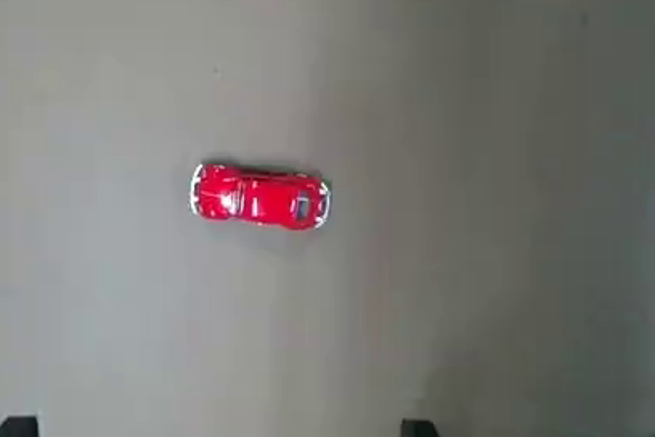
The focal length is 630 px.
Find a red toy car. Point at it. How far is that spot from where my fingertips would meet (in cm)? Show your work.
Where the fingertips would meet: at (223, 429), depth ≈ 15.6 cm
Red toy car: at (291, 201), depth ≈ 50.7 cm
Ahead = object depth − fingertip depth = 50.7 − 15.6 = 35.1 cm
Right of the fingertips ≈ 3.7 cm
Down from the fingertips ≈ -7.2 cm
Total distance = √(ahead² + right² + down²) = √(35.1² + 3.7² + (-7.2)²) = 36.0 cm
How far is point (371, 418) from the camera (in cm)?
57.9
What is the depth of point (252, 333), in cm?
56.3
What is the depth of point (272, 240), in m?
0.546
